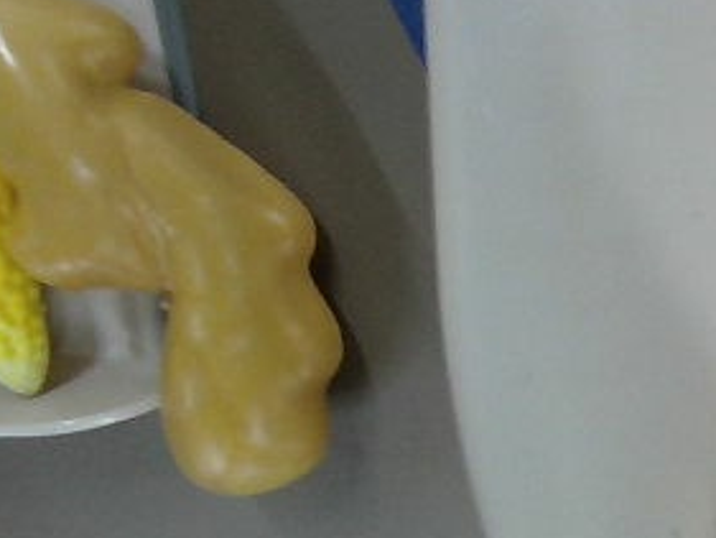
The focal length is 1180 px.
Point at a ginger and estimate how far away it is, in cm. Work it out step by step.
Pixel: (161, 240)
Edge pixels: (28, 271), (207, 128)
Apparent span = √((207 - 28)² + (271 - 128)²) = 229 px
Real span ≈ 4.8 cm
Depth = focal length × real span / apparent span = 1180 × 4.8 / 229 = 24.7 cm
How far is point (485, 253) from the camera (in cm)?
11.9
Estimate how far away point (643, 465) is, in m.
0.118
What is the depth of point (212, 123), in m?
0.255
